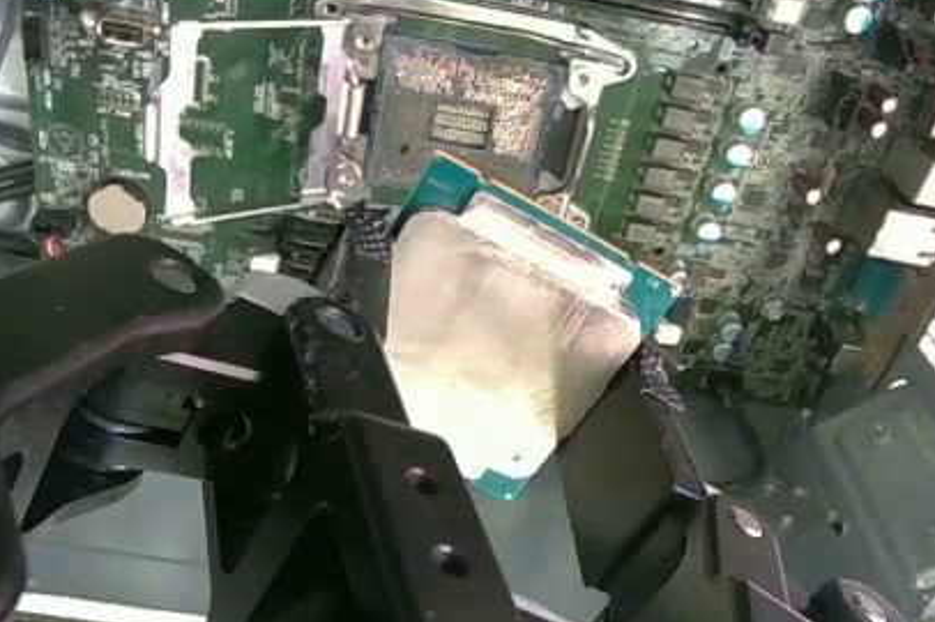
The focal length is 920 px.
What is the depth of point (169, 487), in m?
0.274
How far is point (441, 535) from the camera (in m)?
0.080
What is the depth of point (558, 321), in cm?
14.3
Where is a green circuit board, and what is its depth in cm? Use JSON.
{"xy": [215, 77], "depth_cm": 29.7}
